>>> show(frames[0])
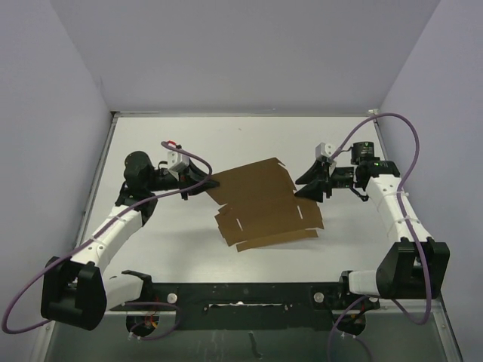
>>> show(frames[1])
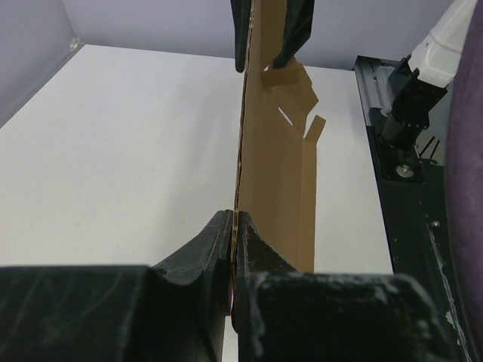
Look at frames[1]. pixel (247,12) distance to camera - 29.8 cm
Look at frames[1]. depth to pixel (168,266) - 7.8 cm
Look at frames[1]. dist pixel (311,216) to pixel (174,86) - 43.2 cm
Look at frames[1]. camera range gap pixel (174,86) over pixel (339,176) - 14.8 cm
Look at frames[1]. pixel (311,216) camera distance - 42.3 cm
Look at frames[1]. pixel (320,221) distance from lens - 44.9 cm
